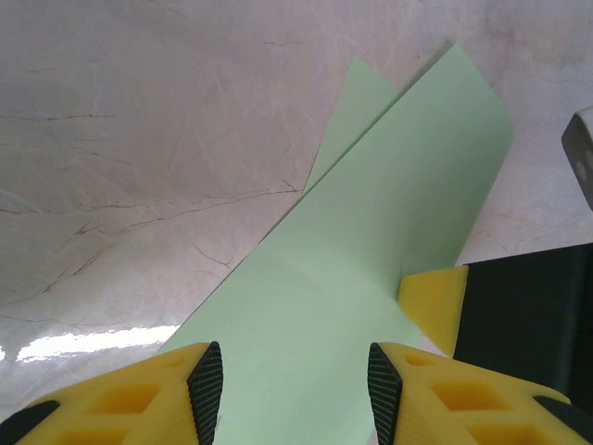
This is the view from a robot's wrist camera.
**Question:** What depth would a depth sensor at the camera report for the paper at (371, 233)? A rough figure will do.
**Answer:** 0.18 m

**Question:** What's the distance to the spot at (102, 219) from the camera position? A rough figure will do.
**Answer:** 0.11 m

**Question:** How far does the spot at (266, 258) lie from the point of view of this shot? A rough figure will do.
**Answer:** 0.15 m

**Question:** Does the camera see the spot at (338, 214) from a shorter distance than the spot at (196, 248)?
**Answer:** Nope

**Question:** what's the real distance the paper at (371, 233) to the spot at (269, 15)
A rough figure will do.
**Answer:** 0.11 m

